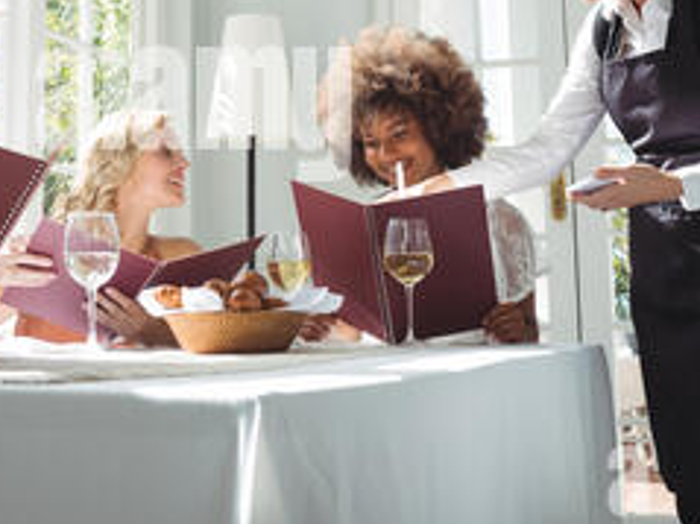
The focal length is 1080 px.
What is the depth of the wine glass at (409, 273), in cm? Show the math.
Endpoints: (408, 217), (408, 342)
Real size ≈ 17.8 cm
Apparent size = 342 - 217 = 125 px
Depth = focal length × real size / apparent size = 1080 × 17.8 / 125 = 153.8 cm
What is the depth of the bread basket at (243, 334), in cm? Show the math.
Endpoints: (164, 321), (307, 317)
Real size ≈ 18.3 cm
Apparent size = √((307 - 164)² + (321 - 317)²) = 143 px
Depth = focal length × real size / apparent size = 1080 × 18.3 / 143 = 138.2 cm
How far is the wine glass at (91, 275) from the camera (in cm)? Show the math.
Endpoints: (91, 211), (91, 347)
Real size ≈ 16.6 cm
Apparent size = 347 - 211 = 136 px
Depth = focal length × real size / apparent size = 1080 × 16.6 / 136 = 131.8 cm
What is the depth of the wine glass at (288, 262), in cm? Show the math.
Endpoints: (289, 233), (289, 291)
Real size ≈ 8.1 cm
Apparent size = 291 - 233 = 58 px
Depth = focal length × real size / apparent size = 1080 × 8.1 / 58 = 150.8 cm
